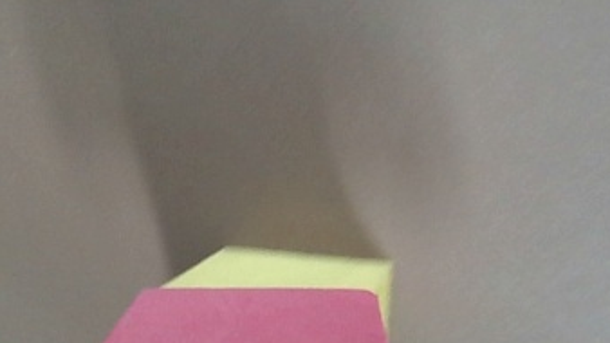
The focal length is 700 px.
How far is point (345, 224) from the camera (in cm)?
25.1
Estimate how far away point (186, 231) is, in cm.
26.8
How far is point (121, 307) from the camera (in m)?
0.280
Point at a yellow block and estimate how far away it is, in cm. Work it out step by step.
Location: (237, 266)
Opposite edges: (202, 260), (388, 292)
Size in pixels = √((388 − 202)² + (292 − 260)²) = 189 px
Real size ≈ 6.8 cm
Depth = focal length × real size / size in pixels = 700 × 6.8 / 189 = 25.2 cm
